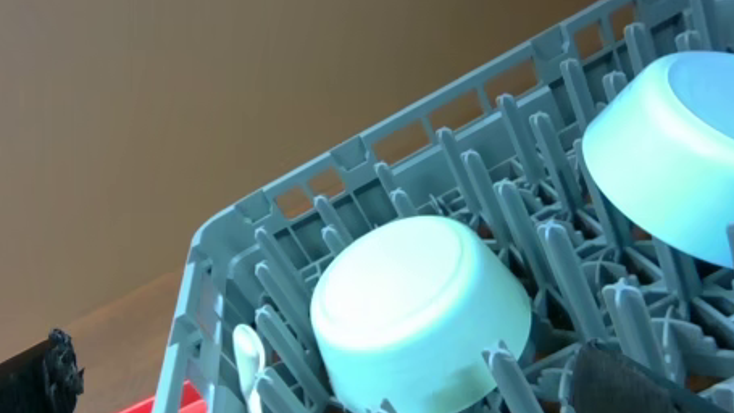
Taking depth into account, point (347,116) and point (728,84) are 39cm apart.
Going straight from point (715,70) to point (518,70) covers 19cm.
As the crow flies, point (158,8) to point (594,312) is 48cm.
